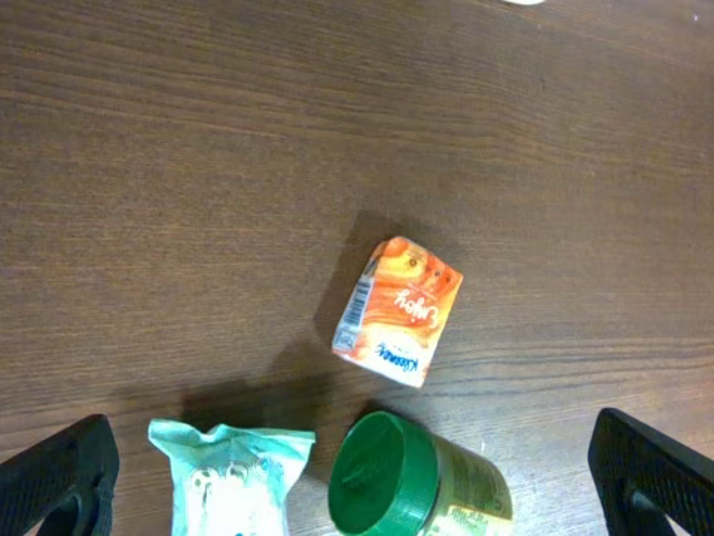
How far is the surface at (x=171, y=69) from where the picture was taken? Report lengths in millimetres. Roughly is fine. I'd estimate 248 mm.
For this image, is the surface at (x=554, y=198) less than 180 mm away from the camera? no
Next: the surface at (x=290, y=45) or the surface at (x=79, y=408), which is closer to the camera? It's the surface at (x=79, y=408).
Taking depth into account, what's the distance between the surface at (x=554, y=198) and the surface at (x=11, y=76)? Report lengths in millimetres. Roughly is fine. I'd say 341 mm.
